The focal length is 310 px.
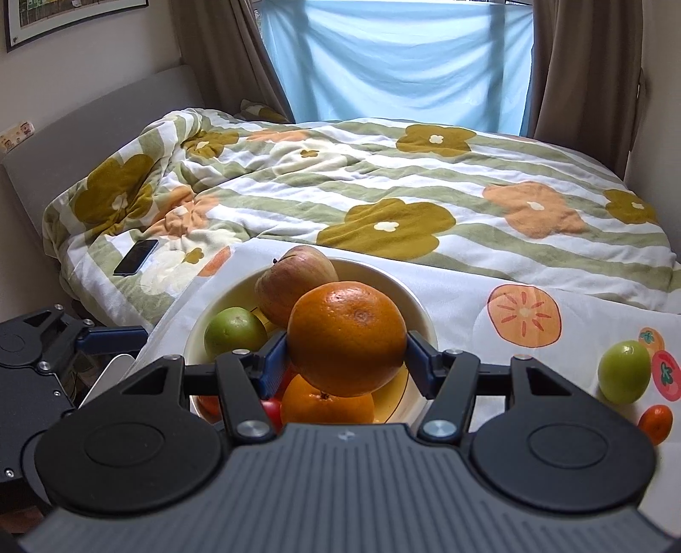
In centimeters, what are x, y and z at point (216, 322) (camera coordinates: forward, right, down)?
(22.8, -9.9, 4.7)

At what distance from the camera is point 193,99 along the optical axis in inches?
52.13

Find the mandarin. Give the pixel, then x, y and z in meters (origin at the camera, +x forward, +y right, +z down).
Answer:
(209, 404), at (0.181, -0.089, 0.095)

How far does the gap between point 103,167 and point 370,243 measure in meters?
0.77

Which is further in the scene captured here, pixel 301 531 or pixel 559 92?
pixel 559 92

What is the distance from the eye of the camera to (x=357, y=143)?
105.7 cm

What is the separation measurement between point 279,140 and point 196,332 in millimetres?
948

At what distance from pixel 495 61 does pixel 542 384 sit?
1.52 meters

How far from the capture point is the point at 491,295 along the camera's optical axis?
11.51 inches

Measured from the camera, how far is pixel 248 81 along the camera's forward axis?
141.7 centimetres

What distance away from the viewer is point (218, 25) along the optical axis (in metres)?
1.17

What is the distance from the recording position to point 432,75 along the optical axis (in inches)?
48.75

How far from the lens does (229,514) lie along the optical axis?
3.4cm

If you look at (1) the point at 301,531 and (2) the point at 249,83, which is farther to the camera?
(2) the point at 249,83

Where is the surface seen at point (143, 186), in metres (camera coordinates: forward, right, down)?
(0.796, -0.604, -0.226)

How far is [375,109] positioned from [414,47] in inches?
14.72

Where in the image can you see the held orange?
(347, 337)

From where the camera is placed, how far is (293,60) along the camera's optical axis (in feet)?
4.44

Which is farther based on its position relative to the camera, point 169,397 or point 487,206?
point 487,206
